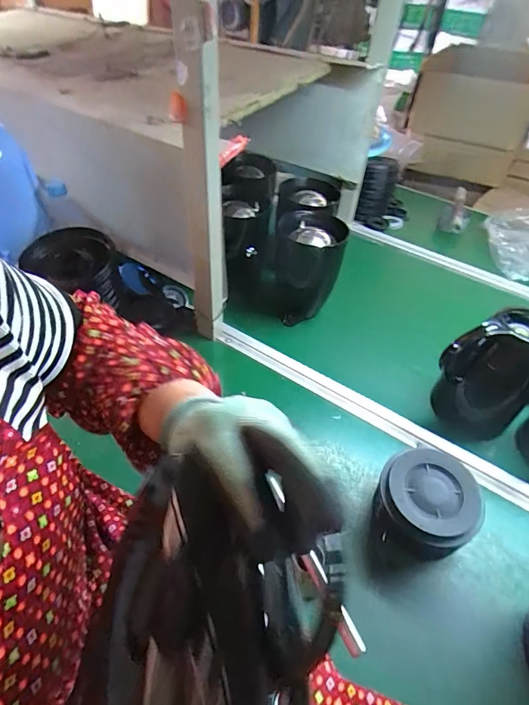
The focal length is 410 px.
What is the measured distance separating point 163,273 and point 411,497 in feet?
1.929

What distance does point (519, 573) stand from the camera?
20.44 inches

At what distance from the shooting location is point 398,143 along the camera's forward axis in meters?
1.526

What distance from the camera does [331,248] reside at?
0.698 metres

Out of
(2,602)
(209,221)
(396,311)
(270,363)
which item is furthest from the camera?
(396,311)

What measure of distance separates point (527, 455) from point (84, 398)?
0.640 meters

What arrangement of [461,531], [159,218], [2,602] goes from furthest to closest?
1. [159,218]
2. [461,531]
3. [2,602]

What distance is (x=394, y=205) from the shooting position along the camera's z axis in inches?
45.29

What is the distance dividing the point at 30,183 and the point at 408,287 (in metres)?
0.827

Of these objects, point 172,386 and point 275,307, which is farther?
point 275,307

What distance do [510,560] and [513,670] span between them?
0.395 ft

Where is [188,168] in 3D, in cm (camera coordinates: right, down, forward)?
(-10.6, -25.9, 57.0)

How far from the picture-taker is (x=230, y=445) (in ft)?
0.764

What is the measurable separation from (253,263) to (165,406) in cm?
53.9

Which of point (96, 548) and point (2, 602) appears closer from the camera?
point (2, 602)

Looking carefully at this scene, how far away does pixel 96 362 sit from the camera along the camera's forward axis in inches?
14.14

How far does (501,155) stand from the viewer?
151.8 centimetres

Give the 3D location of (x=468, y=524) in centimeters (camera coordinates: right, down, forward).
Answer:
(23.5, 19.9, 46.7)

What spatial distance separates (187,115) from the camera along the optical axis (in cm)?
50.8

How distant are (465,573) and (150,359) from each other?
479 mm

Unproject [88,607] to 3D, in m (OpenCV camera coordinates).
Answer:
(-0.155, 0.226, 0.358)

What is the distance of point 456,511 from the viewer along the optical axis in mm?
482

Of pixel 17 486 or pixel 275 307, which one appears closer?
pixel 17 486
